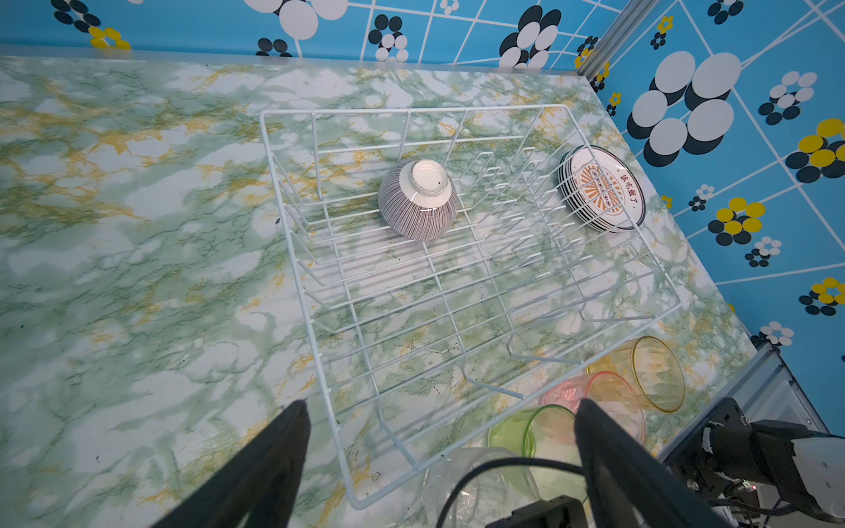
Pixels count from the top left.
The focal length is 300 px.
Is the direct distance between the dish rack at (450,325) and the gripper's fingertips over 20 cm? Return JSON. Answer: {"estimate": true}
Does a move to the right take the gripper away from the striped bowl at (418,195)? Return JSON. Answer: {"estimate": true}
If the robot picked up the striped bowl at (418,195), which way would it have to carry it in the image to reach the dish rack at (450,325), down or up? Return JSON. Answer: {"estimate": "down"}
